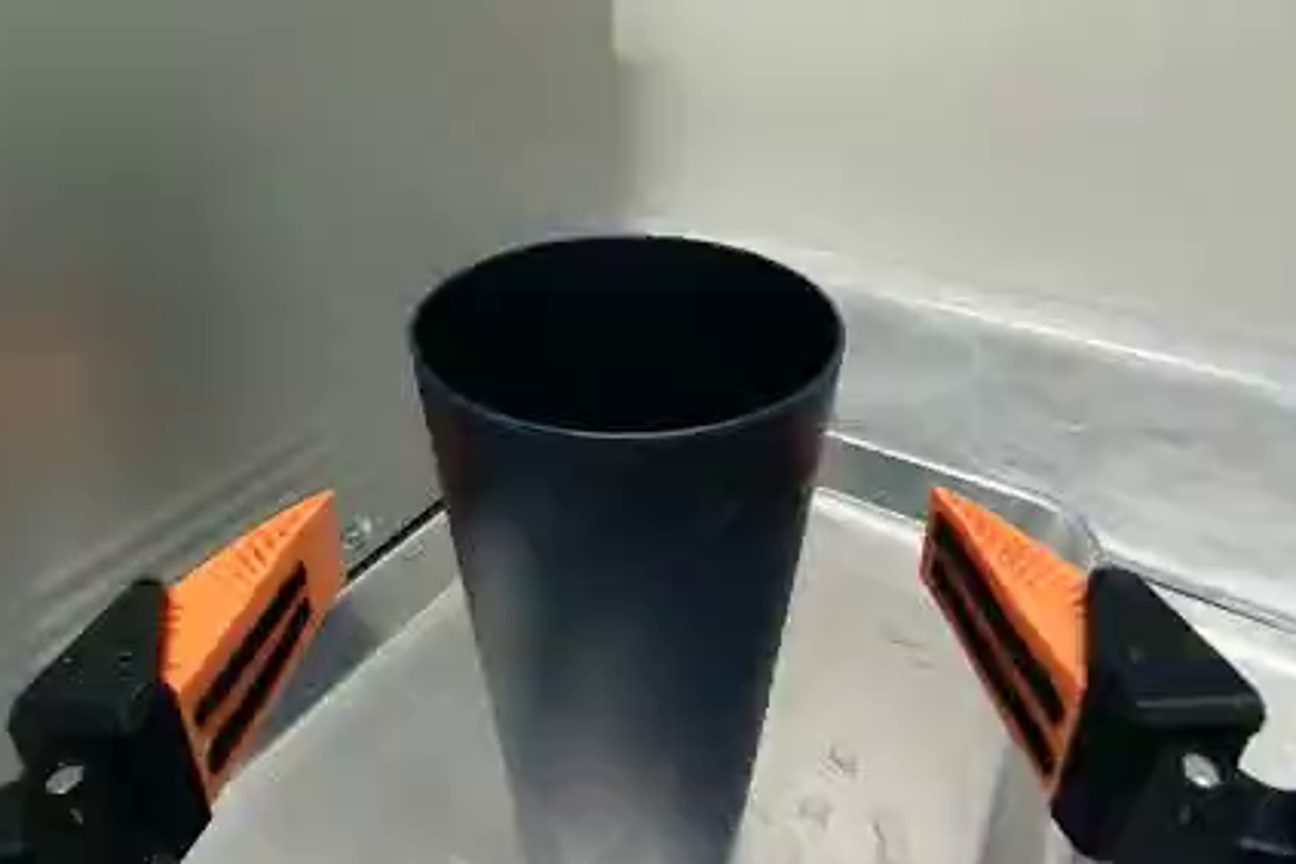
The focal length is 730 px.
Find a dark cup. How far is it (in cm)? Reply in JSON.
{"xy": [629, 390], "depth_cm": 20.0}
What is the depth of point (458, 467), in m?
0.13
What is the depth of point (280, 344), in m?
0.22
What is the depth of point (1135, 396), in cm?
30.3
